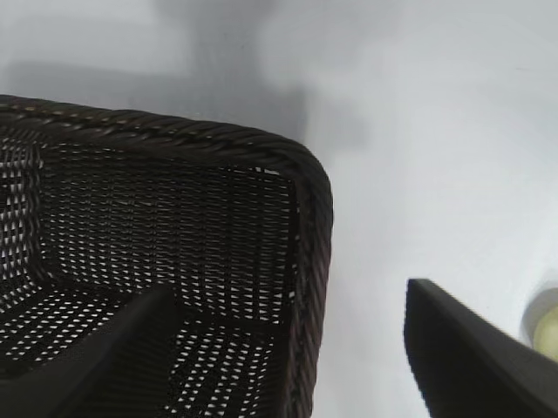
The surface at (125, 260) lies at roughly 367 millimeters from the camera.
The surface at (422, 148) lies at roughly 309 millimeters from the camera.
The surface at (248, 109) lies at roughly 341 millimeters from the camera.
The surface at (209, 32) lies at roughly 346 millimeters from the camera.
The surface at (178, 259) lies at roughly 356 millimeters from the camera.
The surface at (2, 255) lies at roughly 359 millimeters from the camera.
